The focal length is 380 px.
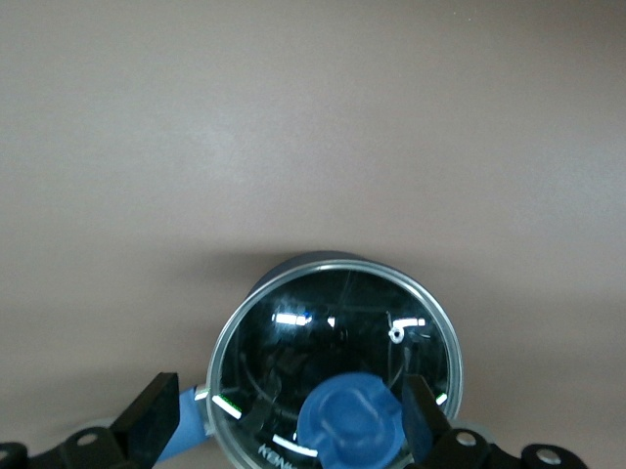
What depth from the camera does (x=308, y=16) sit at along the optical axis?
11.96 inches

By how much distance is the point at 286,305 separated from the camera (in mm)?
276

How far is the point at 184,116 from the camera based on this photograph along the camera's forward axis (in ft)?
0.994

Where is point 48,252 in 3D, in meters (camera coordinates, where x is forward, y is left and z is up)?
(0.304, 0.216, -0.011)

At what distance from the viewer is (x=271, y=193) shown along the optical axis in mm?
317

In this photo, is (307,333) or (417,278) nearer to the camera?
(307,333)

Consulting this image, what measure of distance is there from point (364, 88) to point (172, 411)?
27.4 centimetres

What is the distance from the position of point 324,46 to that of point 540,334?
32.6 centimetres

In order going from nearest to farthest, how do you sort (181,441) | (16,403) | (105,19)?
1. (181,441)
2. (105,19)
3. (16,403)

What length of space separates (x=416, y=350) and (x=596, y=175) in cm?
23.7

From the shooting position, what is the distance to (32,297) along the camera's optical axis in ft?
1.004

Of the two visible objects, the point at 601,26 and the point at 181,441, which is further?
the point at 601,26

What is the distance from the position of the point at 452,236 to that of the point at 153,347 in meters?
0.277

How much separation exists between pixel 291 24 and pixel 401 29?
91 millimetres

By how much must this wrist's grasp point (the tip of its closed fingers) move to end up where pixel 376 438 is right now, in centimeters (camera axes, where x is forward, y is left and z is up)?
(4.1, -4.3, -4.6)

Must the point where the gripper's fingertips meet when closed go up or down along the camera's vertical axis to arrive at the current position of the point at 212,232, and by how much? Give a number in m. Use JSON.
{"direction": "up", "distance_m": 0.068}

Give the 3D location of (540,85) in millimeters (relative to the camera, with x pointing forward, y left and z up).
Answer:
(329, -197, 134)

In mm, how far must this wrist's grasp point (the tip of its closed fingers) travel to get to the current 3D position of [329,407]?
55

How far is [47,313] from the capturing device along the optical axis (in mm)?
309

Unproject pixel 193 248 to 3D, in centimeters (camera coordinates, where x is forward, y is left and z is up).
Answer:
(31.5, 10.2, -0.8)

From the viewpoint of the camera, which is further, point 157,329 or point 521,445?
point 521,445

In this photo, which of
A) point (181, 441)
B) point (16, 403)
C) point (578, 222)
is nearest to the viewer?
point (181, 441)

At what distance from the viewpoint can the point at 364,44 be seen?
0.311 m

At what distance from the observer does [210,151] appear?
30.8 centimetres

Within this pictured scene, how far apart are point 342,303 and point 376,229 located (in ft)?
0.257

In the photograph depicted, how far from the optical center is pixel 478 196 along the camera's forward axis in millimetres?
335

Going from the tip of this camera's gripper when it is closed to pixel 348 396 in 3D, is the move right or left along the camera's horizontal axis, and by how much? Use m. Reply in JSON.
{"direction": "right", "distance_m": 0.028}
